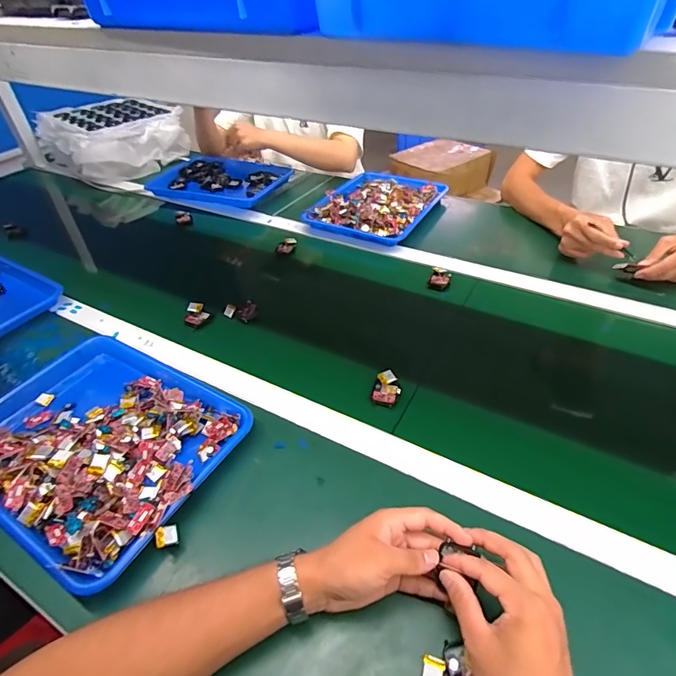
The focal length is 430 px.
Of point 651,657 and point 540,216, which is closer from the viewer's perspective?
point 651,657

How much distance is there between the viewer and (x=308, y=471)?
0.503m

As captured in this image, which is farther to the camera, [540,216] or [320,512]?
[540,216]

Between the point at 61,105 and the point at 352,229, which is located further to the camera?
the point at 61,105

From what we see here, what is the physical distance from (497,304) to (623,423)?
532mm

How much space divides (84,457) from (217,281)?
0.869 meters

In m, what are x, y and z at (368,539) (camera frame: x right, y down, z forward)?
(0.027, 0.178, 0.376)

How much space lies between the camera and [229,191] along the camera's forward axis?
1.072m

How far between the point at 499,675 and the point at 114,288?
1.380m

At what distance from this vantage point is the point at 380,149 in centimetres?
245.7

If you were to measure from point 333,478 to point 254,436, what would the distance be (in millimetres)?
110

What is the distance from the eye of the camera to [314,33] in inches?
11.45

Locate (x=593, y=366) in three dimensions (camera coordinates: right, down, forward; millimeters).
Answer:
(613, 69, 1010)

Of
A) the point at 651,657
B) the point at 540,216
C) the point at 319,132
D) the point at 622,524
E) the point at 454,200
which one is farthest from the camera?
the point at 319,132

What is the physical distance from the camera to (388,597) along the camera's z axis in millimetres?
404

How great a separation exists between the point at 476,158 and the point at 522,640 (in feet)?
7.864

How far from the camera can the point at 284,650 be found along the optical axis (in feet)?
1.226

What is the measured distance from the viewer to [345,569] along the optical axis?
355 mm

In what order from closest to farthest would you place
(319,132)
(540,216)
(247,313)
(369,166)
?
(247,313) → (540,216) → (319,132) → (369,166)

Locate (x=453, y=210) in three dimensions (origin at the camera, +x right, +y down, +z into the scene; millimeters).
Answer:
(277, -305, 1012)

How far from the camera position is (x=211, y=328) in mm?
703

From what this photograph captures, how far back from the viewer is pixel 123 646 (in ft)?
1.075

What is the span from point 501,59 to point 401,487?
1.346 ft
